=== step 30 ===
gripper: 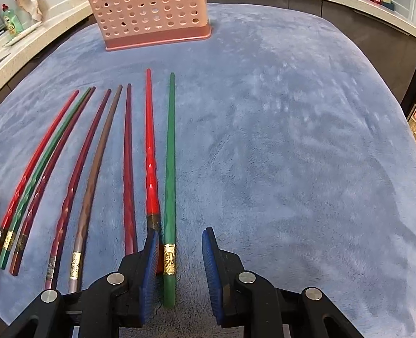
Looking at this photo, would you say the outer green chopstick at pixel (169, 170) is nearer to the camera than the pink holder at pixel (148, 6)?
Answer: Yes
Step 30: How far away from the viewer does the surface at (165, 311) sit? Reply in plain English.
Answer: The surface at (165, 311) is at a depth of 112 mm.
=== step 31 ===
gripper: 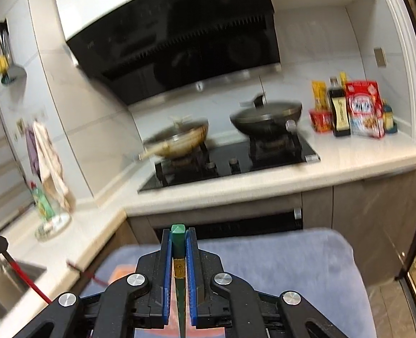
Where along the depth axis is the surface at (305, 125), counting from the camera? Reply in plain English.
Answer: The surface at (305, 125) sits 1164 mm from the camera.
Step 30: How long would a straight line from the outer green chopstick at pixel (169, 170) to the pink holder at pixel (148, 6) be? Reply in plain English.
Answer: Straight-line distance, the outer green chopstick at pixel (169, 170) to the pink holder at pixel (148, 6): 268 mm.
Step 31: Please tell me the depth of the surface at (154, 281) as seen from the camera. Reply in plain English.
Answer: The distance between the camera and the surface at (154, 281) comes out to 77 mm.
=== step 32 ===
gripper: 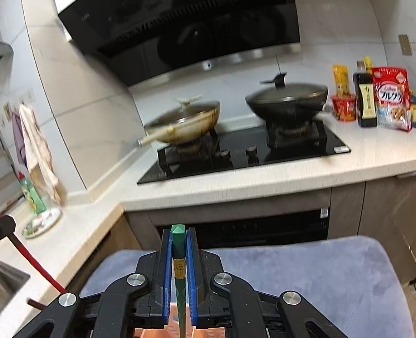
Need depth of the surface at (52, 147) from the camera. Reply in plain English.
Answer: Along the camera's viewing axis, the surface at (52, 147) is 684 mm out.
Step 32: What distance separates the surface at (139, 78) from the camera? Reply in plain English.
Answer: Looking through the camera, the surface at (139, 78) is about 1016 mm away.
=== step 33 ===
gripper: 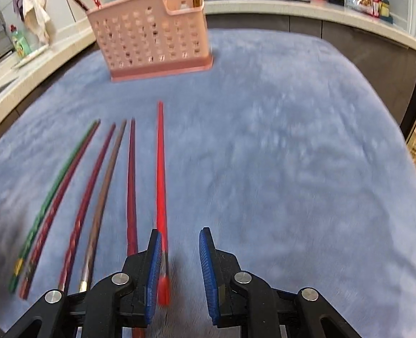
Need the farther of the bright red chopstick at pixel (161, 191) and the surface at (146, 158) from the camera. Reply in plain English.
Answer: Seen from the camera, of the bright red chopstick at pixel (161, 191) and the surface at (146, 158) the further one is the surface at (146, 158).
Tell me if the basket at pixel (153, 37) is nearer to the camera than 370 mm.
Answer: Yes
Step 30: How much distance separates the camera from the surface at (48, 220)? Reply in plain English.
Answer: Looking through the camera, the surface at (48, 220) is about 148 mm away.
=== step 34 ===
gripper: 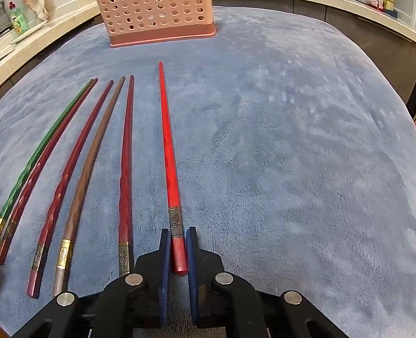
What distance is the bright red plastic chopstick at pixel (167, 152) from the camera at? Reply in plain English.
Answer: The bright red plastic chopstick at pixel (167, 152) has a depth from the camera of 161 mm.
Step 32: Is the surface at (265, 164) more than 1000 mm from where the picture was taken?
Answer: No
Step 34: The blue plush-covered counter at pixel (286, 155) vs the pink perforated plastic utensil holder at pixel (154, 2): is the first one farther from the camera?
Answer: No
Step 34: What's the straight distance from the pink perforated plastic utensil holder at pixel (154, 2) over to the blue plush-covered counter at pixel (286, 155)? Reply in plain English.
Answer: The direct distance between the pink perforated plastic utensil holder at pixel (154, 2) and the blue plush-covered counter at pixel (286, 155) works out to 294 mm.
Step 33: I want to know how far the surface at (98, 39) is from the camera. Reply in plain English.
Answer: The distance between the lens and the surface at (98, 39) is 295 mm.
